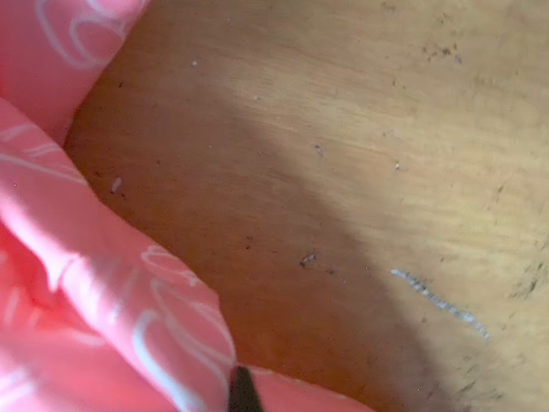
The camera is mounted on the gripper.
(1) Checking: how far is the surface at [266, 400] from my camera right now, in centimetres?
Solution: 11.3 centimetres
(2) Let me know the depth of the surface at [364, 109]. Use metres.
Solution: 0.228 metres
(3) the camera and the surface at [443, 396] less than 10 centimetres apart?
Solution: no
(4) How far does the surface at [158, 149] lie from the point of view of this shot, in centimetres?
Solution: 21.0 centimetres
